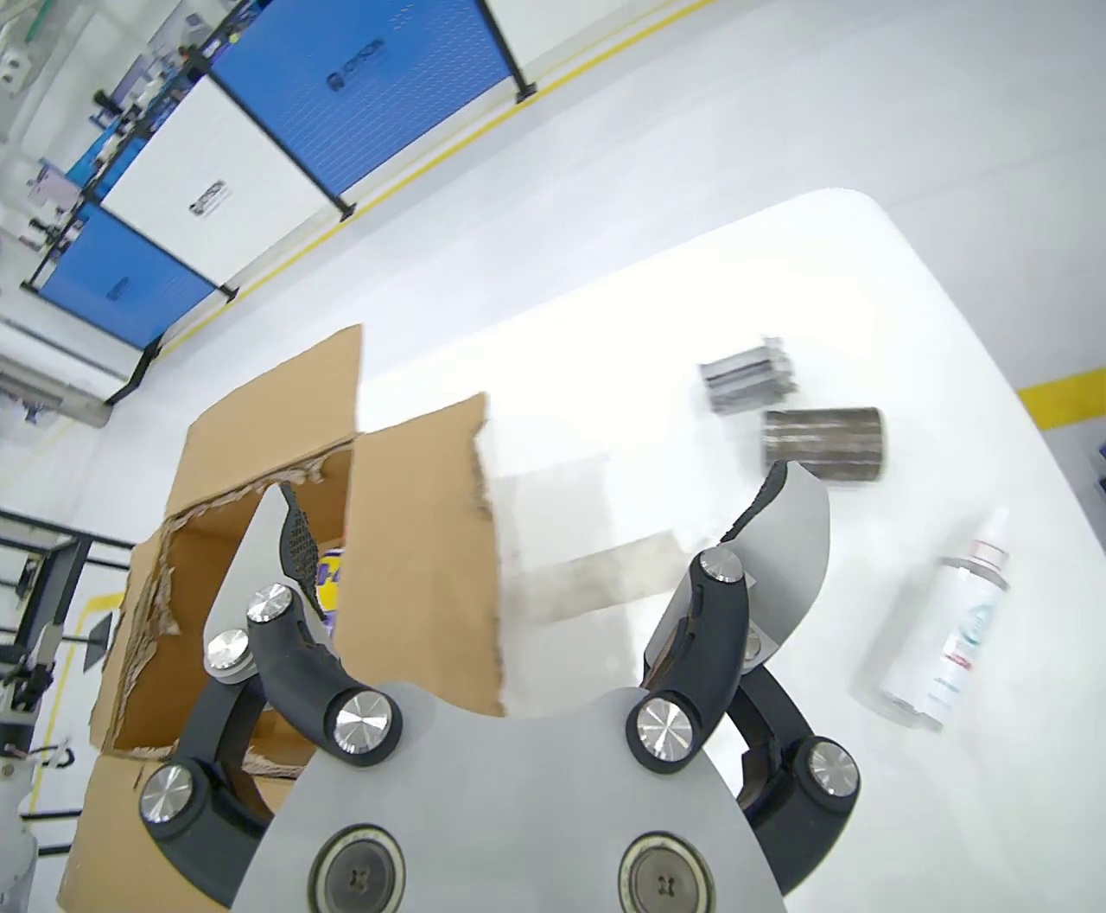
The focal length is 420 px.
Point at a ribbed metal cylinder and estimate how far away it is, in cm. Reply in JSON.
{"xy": [747, 375], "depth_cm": 32.0}
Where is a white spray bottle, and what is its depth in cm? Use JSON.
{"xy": [946, 641], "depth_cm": 20.7}
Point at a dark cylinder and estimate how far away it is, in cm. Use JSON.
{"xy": [825, 443], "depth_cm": 27.1}
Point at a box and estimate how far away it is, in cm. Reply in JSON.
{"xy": [415, 537], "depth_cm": 26.9}
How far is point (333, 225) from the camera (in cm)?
292.8
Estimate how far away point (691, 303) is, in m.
0.424
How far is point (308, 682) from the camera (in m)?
0.068
